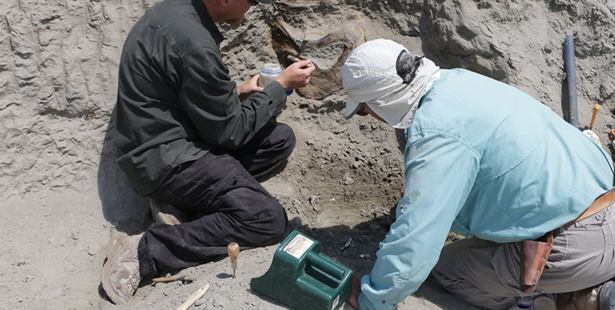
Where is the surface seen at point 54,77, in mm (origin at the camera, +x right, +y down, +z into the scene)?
(-1484, -453, 3234)

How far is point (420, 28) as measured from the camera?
4191 millimetres

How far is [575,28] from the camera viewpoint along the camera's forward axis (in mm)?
4055

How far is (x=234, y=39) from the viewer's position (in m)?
3.90

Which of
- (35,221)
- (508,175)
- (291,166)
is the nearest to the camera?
(508,175)

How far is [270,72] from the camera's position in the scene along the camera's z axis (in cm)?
335

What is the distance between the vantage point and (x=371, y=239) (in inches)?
132

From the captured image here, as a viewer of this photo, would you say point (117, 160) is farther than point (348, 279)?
Yes

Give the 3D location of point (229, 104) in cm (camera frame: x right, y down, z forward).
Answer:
(-42, -27, 294)

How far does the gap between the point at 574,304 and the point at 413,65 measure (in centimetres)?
134

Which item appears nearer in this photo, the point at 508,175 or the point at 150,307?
the point at 508,175

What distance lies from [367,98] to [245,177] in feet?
3.65

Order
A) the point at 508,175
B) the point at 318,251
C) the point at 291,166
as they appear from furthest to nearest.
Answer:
1. the point at 291,166
2. the point at 318,251
3. the point at 508,175

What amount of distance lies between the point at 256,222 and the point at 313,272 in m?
0.61

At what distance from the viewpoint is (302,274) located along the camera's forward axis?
2516mm

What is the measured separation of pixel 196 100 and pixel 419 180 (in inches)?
51.4

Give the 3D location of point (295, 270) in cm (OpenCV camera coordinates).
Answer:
(-5, 51, 246)

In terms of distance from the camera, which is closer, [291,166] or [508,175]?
[508,175]

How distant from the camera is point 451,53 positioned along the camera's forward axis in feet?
13.2

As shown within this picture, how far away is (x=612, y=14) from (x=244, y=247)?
3148 millimetres

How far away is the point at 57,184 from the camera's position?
3.41 metres

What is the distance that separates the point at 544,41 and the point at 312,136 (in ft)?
5.93

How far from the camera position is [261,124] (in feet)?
10.4
